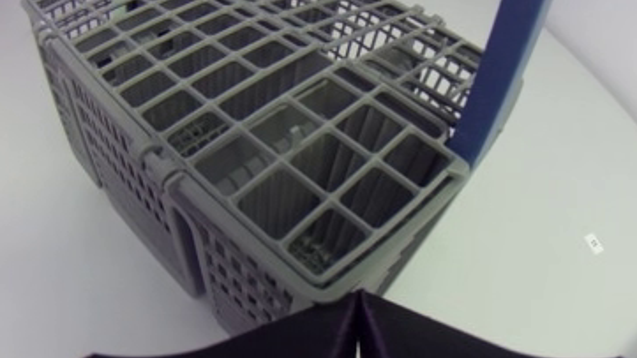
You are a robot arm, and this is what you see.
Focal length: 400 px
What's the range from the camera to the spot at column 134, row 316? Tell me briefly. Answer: About 186 millimeters.
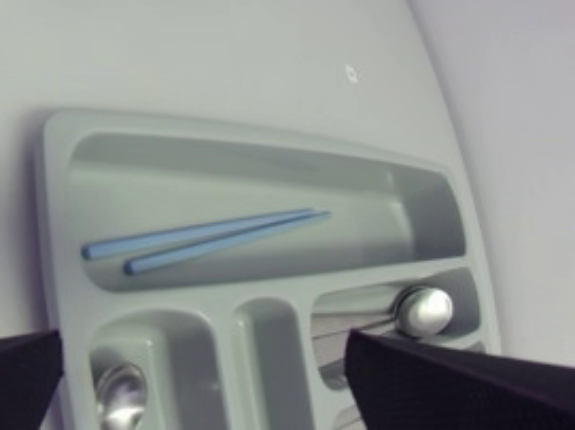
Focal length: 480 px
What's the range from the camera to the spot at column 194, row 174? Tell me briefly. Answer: About 267 millimeters.
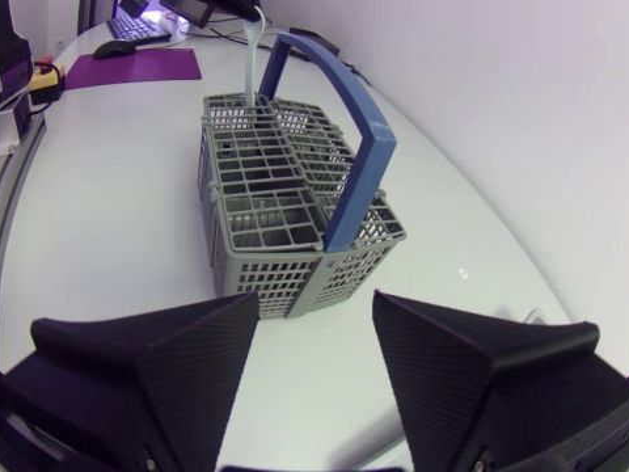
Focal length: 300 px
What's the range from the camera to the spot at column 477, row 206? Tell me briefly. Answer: About 587 millimeters.
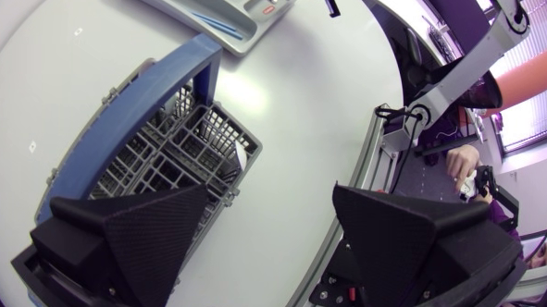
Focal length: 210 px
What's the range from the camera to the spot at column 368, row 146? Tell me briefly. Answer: About 401 millimeters.
